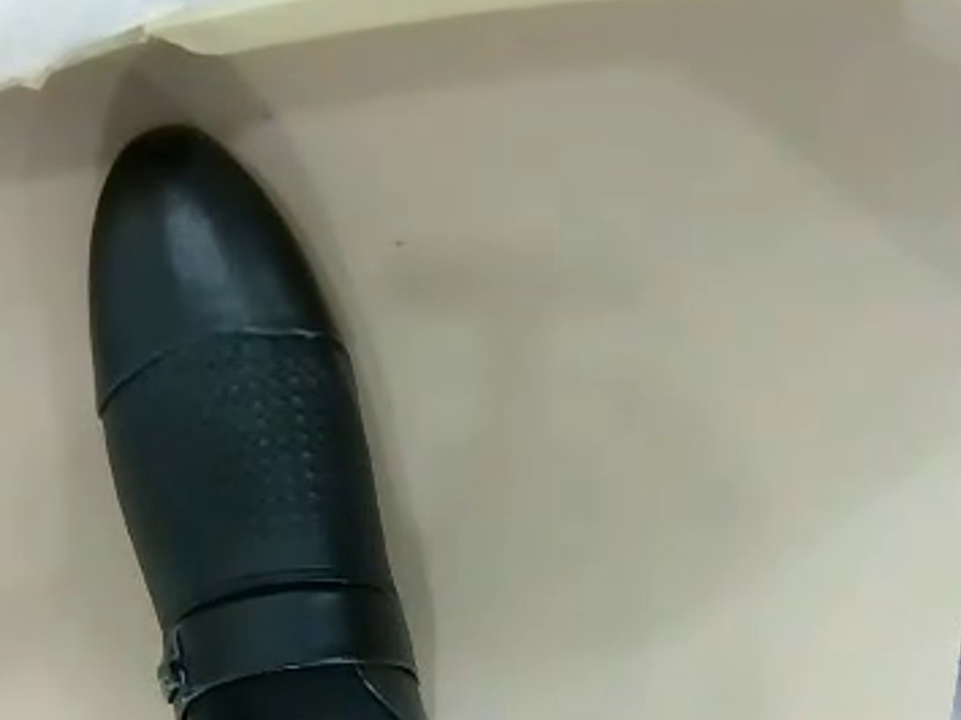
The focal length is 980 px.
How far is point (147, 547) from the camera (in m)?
0.30
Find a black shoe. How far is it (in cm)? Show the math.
Location: (226, 387)
Opposite edges: (142, 569), (378, 517)
Span in the image = sqrt((378 - 142)^2 + (569 - 517)^2) = 242 px
Actual span ≈ 7.5 cm
Distance from the camera = focal length * actual span / span in the image = 980 * 7.5 / 242 = 30.4 cm
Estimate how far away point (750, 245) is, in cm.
32.3
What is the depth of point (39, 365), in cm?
32.8
